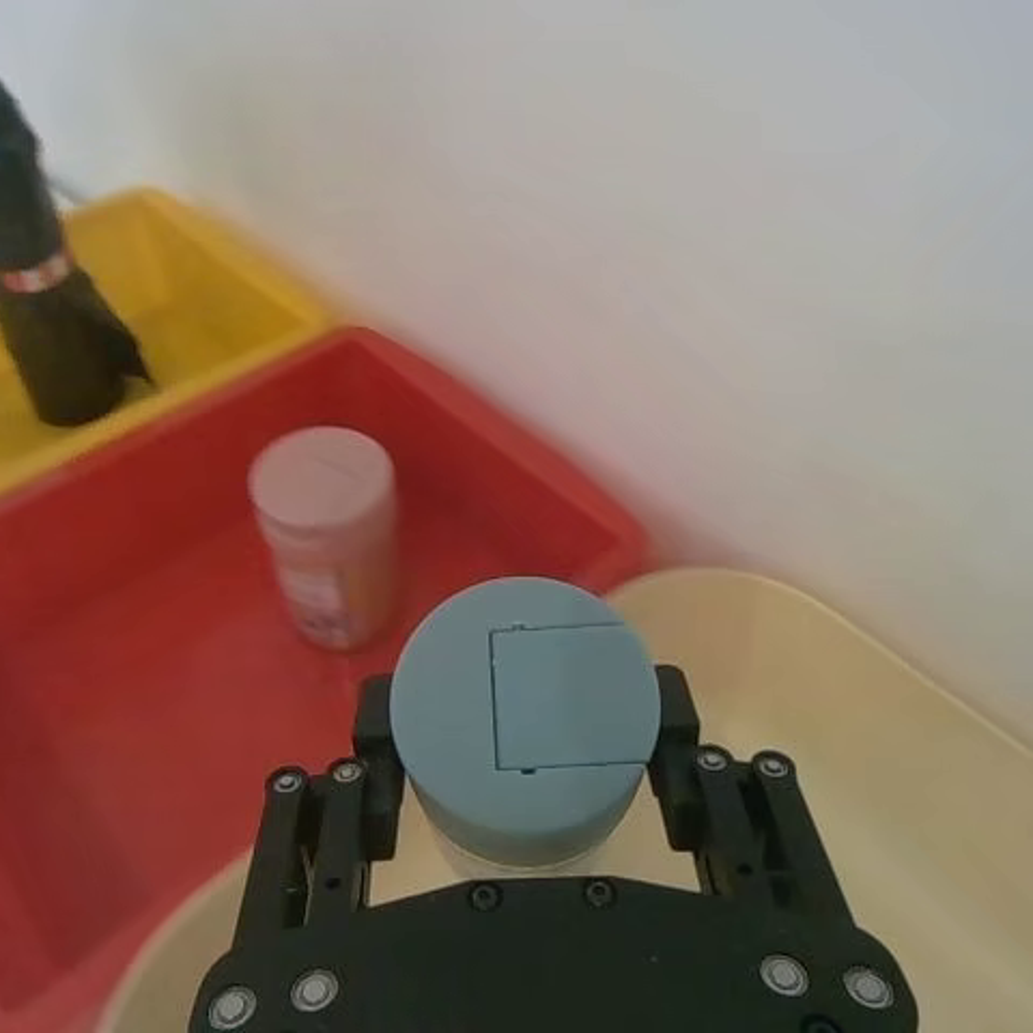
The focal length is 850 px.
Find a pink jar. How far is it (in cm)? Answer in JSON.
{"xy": [321, 485], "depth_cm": 28.0}
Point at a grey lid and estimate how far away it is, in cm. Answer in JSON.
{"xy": [526, 687], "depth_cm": 15.2}
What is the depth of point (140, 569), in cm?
35.1
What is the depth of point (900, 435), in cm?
23.7
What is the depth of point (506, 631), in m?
0.158
